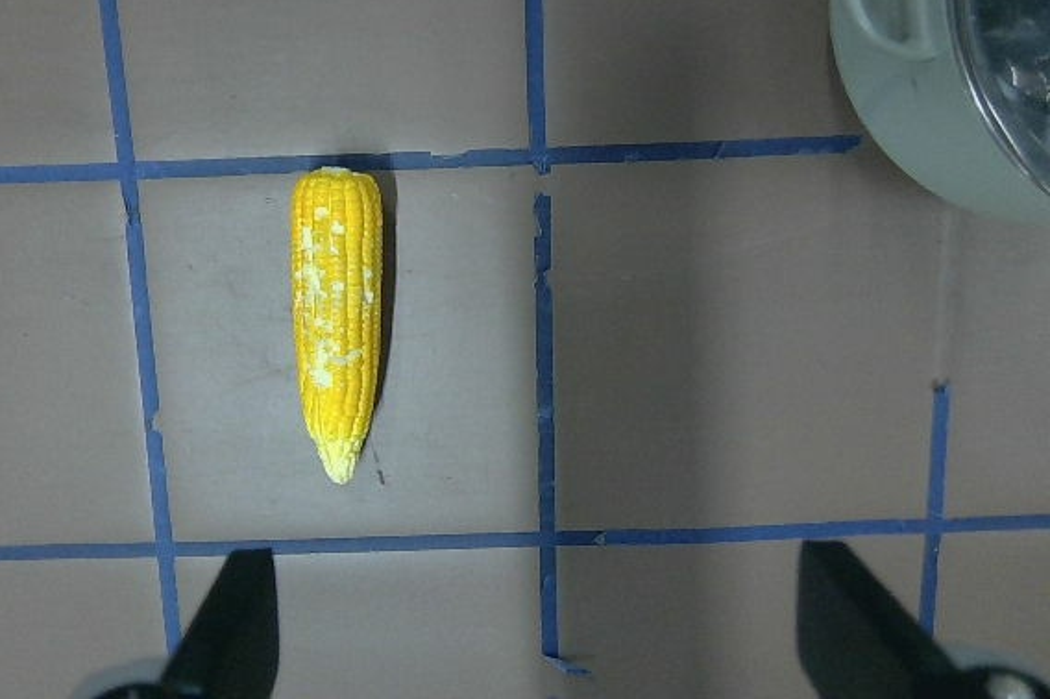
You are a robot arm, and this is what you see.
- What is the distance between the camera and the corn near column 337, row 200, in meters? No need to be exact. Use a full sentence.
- The camera is separated from the corn near column 337, row 200 by 0.45 meters.
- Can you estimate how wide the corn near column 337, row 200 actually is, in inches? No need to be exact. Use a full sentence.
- The span of the corn near column 337, row 200 from edge to edge is 2 inches.
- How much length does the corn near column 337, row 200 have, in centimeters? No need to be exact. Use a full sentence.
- Measured end to end, the corn near column 337, row 200 is approximately 18 centimeters.
